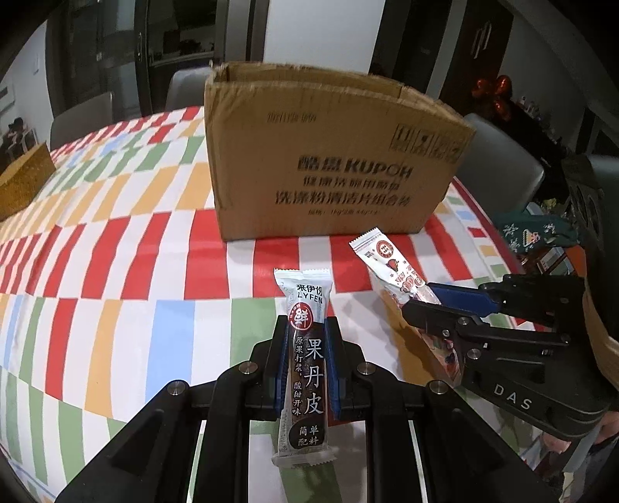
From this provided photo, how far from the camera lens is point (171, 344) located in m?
0.160

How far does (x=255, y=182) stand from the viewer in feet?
0.572

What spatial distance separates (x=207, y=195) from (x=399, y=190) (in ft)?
0.715

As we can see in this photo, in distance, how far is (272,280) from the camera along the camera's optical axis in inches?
8.23

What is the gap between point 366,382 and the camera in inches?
2.88

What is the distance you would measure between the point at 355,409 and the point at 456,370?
0.111 metres

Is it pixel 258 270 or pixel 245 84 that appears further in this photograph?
pixel 258 270

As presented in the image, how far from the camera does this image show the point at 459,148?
0.168 metres

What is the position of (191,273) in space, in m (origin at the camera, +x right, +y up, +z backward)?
(-0.106, -0.009, -0.201)

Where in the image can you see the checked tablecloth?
(116, 240)

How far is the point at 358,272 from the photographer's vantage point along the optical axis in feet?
0.743

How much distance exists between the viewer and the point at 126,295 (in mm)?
176

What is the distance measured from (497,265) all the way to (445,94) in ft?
8.052

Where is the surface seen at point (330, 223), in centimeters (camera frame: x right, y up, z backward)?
(2.3, 3.9, -23.1)

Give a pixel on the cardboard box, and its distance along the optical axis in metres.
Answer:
(333, 155), 0.165 metres

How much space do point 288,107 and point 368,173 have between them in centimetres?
8.9

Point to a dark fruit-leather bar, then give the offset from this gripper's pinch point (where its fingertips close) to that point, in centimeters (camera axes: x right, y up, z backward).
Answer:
(308, 356), offset (0.1, -0.8, 2.7)

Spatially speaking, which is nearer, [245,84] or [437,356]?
[245,84]

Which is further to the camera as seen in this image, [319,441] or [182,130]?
[182,130]

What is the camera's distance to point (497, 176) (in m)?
0.520
